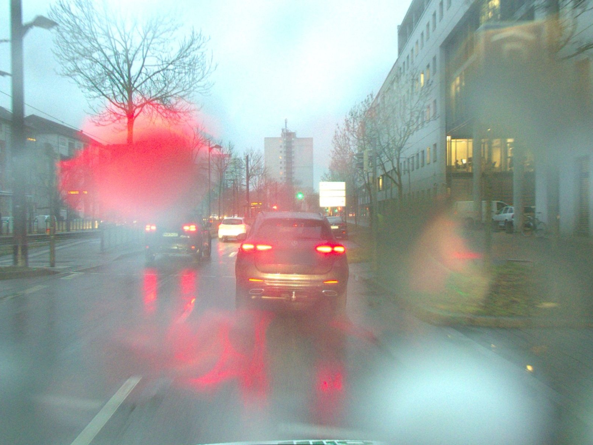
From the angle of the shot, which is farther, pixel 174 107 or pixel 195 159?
pixel 195 159

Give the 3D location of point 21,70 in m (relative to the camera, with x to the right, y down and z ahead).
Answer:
(-7.04, -3.70, 15.29)

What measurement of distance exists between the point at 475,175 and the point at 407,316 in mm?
33711

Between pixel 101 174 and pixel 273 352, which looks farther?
pixel 101 174

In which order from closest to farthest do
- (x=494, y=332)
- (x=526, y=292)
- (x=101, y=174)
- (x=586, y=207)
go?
(x=494, y=332) < (x=526, y=292) < (x=586, y=207) < (x=101, y=174)

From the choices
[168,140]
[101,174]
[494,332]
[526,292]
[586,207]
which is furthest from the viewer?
[101,174]

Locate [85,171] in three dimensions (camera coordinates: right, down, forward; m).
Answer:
(-18.31, -4.21, 51.73)

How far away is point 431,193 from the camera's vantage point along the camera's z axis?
5343 cm

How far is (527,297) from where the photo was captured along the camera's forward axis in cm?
987

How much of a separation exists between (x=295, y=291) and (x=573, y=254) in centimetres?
1208

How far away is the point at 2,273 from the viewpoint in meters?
14.1

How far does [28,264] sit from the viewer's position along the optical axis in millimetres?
15275

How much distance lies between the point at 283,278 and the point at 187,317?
1.66 meters

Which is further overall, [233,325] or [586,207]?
[586,207]

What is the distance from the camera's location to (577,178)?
23.6 meters

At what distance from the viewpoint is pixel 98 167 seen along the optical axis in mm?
52786

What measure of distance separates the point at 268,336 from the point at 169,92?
897 inches

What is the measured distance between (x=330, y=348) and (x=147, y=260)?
37.8 feet

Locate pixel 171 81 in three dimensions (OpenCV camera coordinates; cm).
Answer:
(-496, -529, 2358)

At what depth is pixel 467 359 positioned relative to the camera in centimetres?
662

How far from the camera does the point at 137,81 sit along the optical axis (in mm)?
26268

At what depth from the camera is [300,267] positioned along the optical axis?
901 cm

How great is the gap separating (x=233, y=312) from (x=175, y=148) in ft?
106
